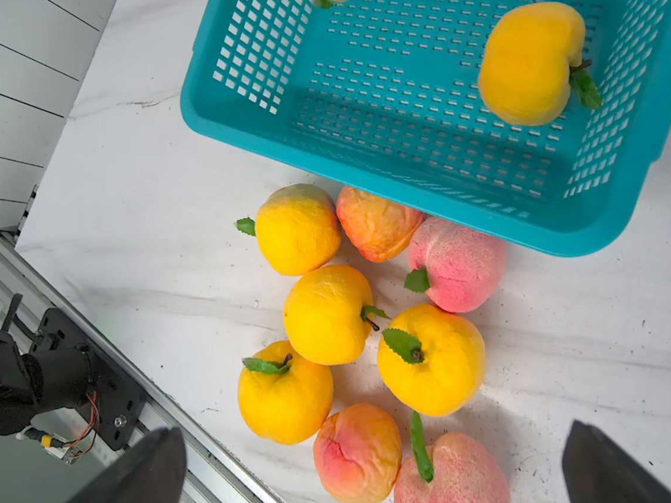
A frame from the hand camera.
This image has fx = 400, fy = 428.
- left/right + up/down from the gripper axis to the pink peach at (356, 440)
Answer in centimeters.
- Move 1.3 centimeters left and 17.9 centimeters down.
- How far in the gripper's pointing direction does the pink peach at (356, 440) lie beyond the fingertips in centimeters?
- Around 13.6 centimeters forward.
